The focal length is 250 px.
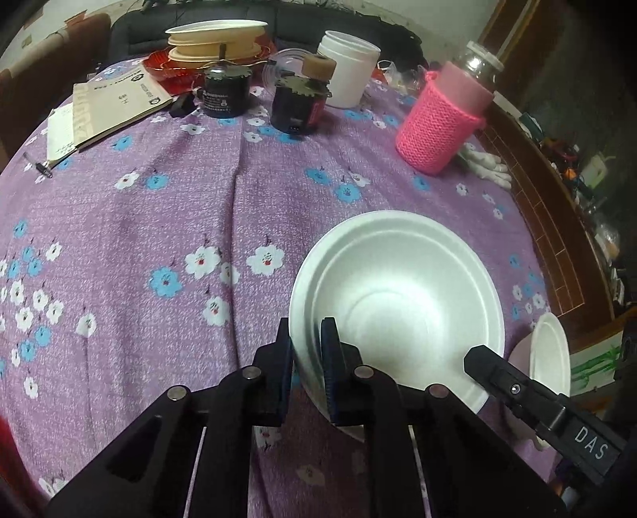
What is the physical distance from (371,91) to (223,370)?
48.5 centimetres

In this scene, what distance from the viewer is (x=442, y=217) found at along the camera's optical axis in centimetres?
24.0

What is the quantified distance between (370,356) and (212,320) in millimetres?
99

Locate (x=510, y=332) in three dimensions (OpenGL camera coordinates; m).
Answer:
(0.234, -0.081, -0.200)

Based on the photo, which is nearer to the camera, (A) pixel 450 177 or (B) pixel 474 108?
(B) pixel 474 108

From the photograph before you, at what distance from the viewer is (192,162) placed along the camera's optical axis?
19.3 centimetres

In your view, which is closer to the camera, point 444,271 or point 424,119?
point 444,271

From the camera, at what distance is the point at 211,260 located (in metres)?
0.16

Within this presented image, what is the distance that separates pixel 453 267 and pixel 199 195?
19.4 cm

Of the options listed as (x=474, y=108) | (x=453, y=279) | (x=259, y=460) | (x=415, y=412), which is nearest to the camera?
(x=415, y=412)

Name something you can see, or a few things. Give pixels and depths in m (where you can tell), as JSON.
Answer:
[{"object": "booklet", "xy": [116, 107]}, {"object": "white tub", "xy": [350, 67], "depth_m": 0.245}, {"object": "pink knitted sleeve", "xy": [442, 123], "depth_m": 0.211}, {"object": "dish", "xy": [551, 354]}, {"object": "white foam bowl", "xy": [398, 295], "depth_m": 0.156}, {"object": "purple flowered tablecloth", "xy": [159, 207], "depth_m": 0.165}]

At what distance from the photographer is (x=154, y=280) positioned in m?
0.14

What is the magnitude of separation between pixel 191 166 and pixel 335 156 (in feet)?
0.47

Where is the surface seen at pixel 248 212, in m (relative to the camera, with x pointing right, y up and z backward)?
(-0.045, 0.038, -0.182)

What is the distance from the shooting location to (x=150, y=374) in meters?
0.12

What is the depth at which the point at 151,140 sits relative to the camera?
199mm

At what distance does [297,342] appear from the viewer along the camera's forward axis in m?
0.10

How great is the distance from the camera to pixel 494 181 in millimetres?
326
